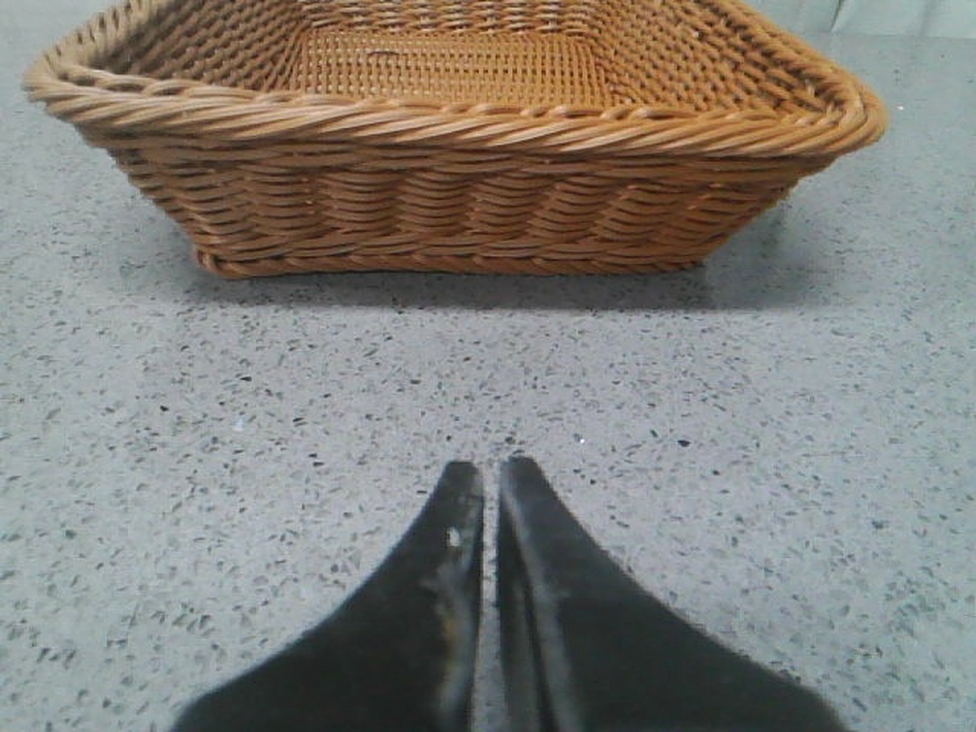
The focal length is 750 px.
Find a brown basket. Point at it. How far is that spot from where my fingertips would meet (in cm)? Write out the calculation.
Where the fingertips would meet: pixel (486, 549), depth ≈ 11.6 cm
Brown basket: pixel (459, 170), depth ≈ 20.2 cm
Forward = object depth − fingertip depth = 20.2 − 11.6 = 8.6 cm
Right of the fingertips ≈ -0.7 cm
Down from the fingertips ≈ -7.7 cm
Straight-line distance = √(forward² + right² + down²) = √(8.6² + (-0.7)² + (-7.7)²) = 11.6 cm
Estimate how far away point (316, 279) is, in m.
0.245
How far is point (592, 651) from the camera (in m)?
0.062
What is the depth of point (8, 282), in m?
0.233
